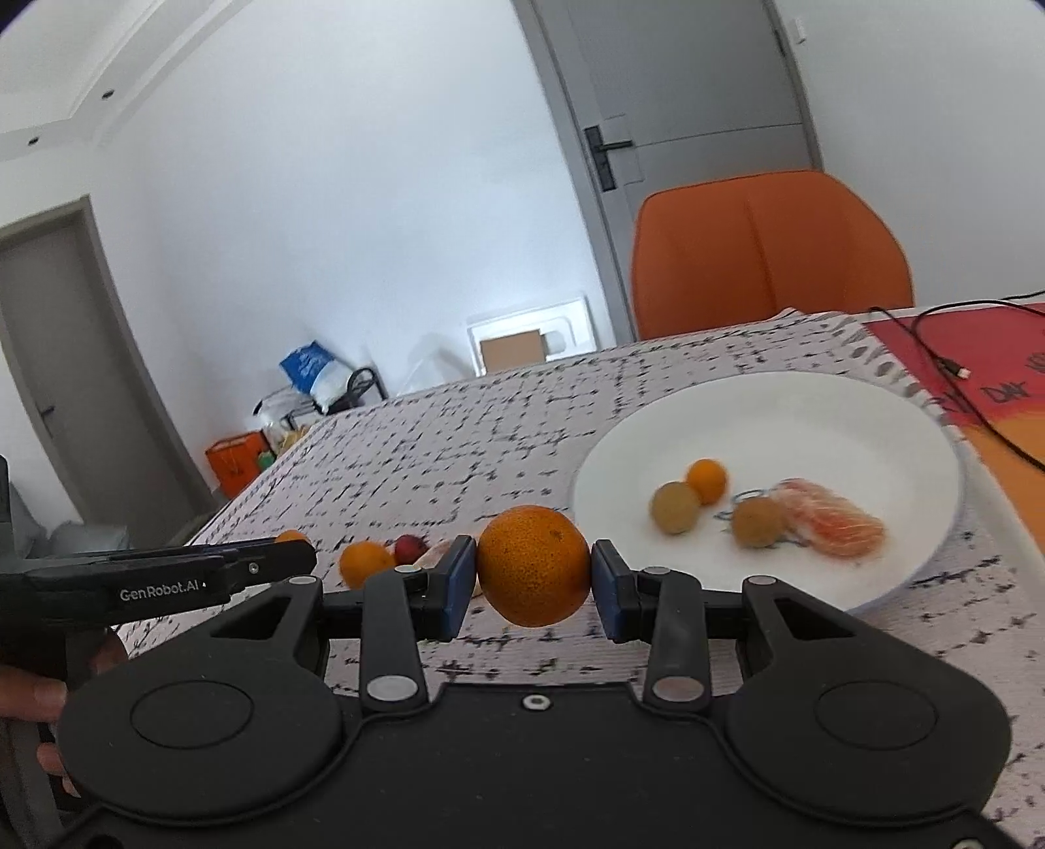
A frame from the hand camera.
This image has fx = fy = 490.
Question: Quick one: is the brownish fruit @ (673,505) under 6 cm wide? Write 1 for yes and 0 for no.
Answer: 1

Question: Out of the peeled pomelo segment @ (818,514) and the larger orange @ (531,561), which is closer in?
Answer: the larger orange

Question: What is the distance between the white plate @ (847,434) and the small red fruit @ (411,546), measured point to point?
Answer: ~27.2 cm

